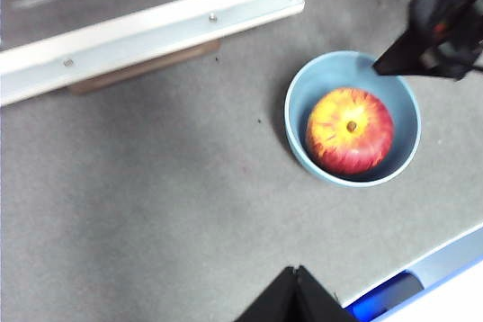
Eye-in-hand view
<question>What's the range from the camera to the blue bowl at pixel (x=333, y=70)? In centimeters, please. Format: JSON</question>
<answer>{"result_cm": 36.7}</answer>
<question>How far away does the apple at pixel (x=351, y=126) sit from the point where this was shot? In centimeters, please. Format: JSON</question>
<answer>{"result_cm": 33.1}</answer>
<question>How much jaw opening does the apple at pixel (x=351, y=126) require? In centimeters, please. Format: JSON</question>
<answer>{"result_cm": 7.1}</answer>
